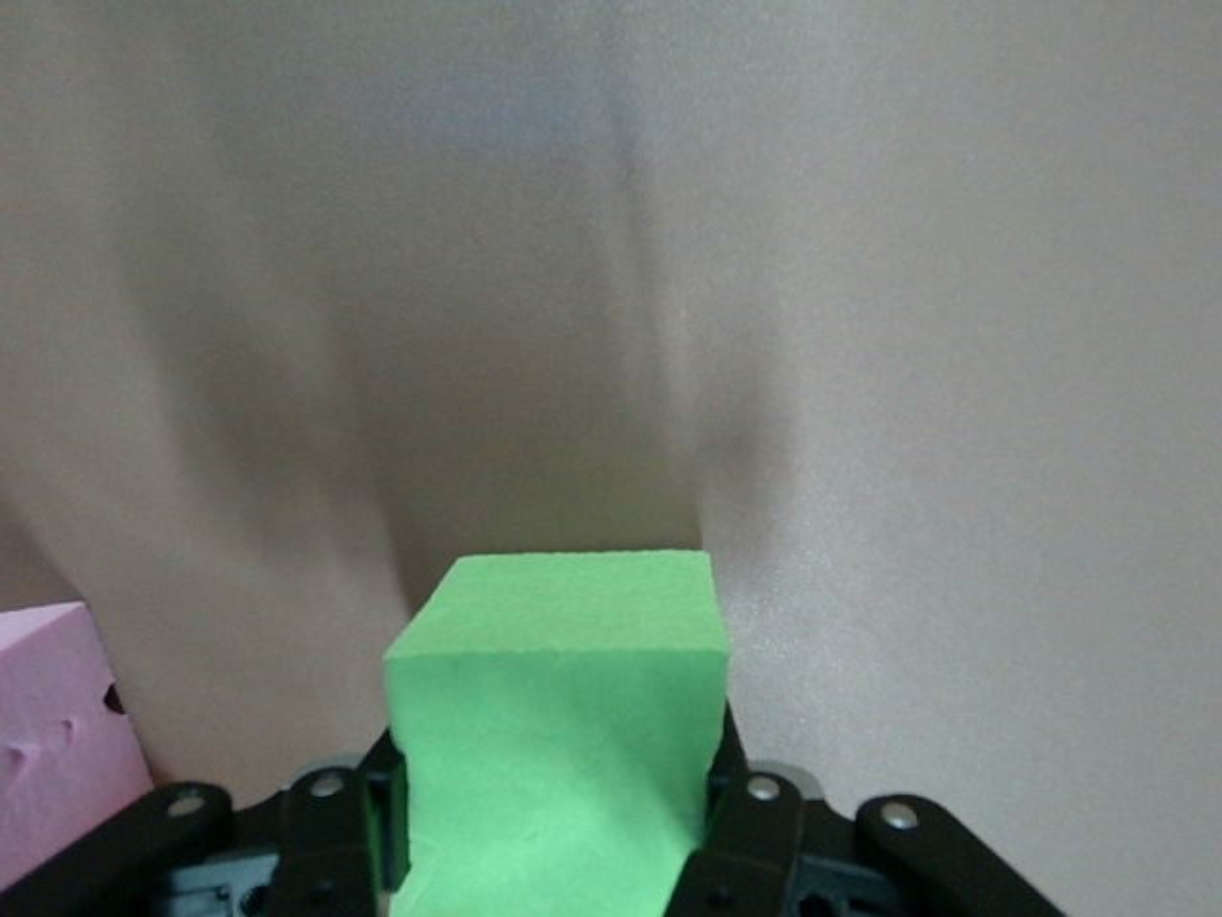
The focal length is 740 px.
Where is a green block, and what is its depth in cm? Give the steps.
Pixel: (558, 679)
Edges: (394, 733), (718, 733)
Size in pixels = 718 - 394 = 324 px
True size ≈ 5.3 cm
Depth = focal length * true size / size in pixels = 740 * 5.3 / 324 = 12.1 cm
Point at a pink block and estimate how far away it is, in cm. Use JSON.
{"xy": [73, 765], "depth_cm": 17.6}
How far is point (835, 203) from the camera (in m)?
0.159
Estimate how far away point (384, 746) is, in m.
0.130
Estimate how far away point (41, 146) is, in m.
0.160
